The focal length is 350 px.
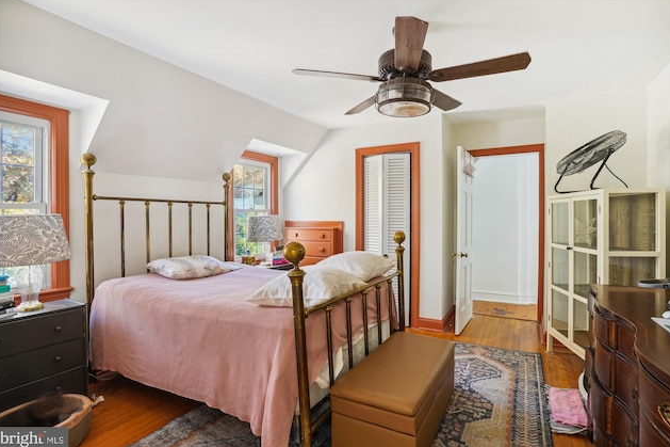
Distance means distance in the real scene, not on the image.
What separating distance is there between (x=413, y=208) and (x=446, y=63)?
1.74 meters

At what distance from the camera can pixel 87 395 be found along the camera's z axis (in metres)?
2.43

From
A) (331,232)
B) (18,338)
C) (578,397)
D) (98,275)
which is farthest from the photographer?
(331,232)

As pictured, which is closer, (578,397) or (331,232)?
(578,397)

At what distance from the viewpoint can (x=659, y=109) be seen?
284 centimetres

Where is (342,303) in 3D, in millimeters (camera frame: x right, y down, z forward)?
(45, 471, 2066)

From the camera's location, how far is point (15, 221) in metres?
1.99

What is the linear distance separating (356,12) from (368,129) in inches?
94.1

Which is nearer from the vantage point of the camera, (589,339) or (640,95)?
(589,339)

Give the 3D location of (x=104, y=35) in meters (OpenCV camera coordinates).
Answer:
(-1.46, -1.19, 2.23)

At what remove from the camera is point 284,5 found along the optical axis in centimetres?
190

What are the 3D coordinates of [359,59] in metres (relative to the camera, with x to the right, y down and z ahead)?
(0.18, -1.19, 2.55)

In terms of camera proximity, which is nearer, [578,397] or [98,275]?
[578,397]

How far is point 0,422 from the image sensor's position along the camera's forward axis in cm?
186

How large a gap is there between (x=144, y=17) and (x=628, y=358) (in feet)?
9.51

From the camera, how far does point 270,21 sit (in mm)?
2057

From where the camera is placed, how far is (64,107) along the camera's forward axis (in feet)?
8.69

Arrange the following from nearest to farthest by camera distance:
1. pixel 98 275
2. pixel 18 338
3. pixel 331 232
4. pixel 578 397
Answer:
pixel 18 338 < pixel 578 397 < pixel 98 275 < pixel 331 232

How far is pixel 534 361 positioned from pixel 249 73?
347 centimetres

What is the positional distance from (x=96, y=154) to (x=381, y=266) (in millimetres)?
2420

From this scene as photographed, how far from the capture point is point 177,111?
9.83ft

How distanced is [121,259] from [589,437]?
3.58 m

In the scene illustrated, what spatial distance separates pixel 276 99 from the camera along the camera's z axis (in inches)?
136
